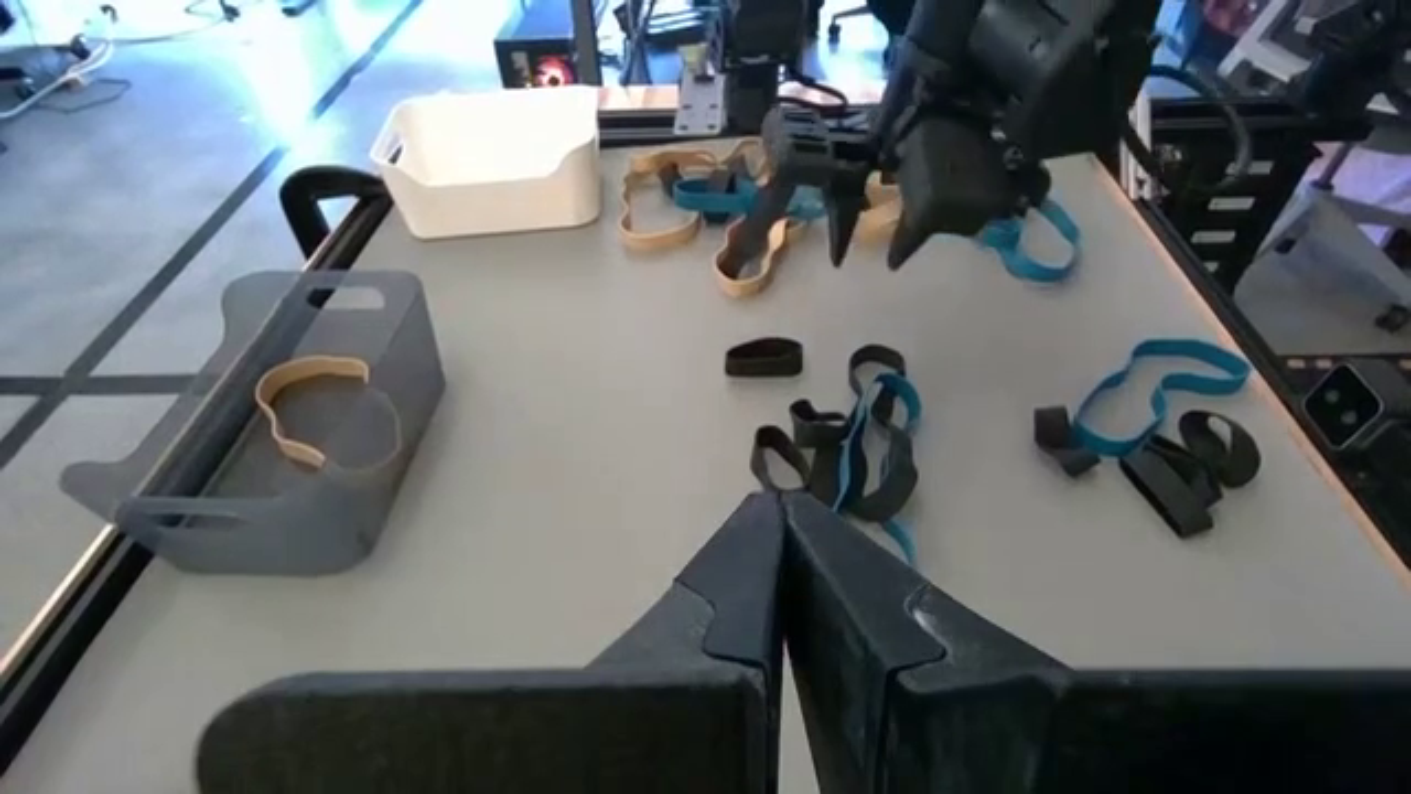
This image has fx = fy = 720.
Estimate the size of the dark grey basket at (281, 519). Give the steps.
Actual span ≈ 21.0 cm
Edge pixels: (172, 561), (420, 286)
Apparent span = √((420 - 172)² + (561 - 286)²) = 370 px
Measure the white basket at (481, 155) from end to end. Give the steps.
Actual span ≈ 18.4 cm
Edge pixels: (381, 170), (596, 155)
Apparent span = √((596 - 381)² + (170 - 155)²) = 216 px
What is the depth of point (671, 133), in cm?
77.1
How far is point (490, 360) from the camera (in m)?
0.533
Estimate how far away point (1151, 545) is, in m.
0.396
